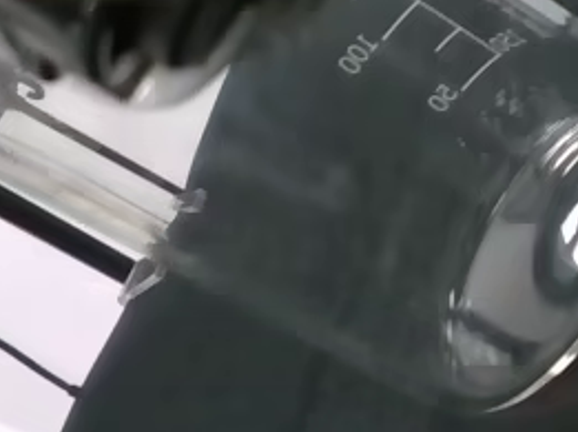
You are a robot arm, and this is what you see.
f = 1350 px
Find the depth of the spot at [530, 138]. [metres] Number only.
0.225

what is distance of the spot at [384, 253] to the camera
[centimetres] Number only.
22.6

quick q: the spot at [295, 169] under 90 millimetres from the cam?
no

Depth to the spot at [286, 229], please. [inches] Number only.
8.5

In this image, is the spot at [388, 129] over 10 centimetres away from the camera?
yes

